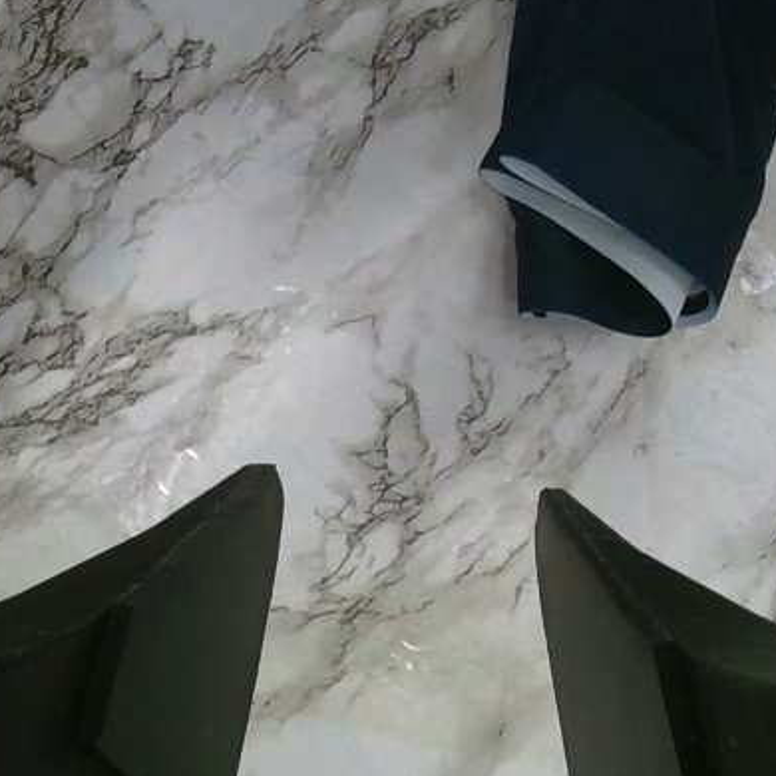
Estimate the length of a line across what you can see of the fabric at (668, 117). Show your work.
True span ≈ 9.0 cm
Opposite edges: (507, 87), (773, 137)
Span in the image = sqrt((773 - 507)^2 + (137 - 87)^2) = 271 px
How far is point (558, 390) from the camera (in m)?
0.274
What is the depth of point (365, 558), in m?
0.276
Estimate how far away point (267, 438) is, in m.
0.270
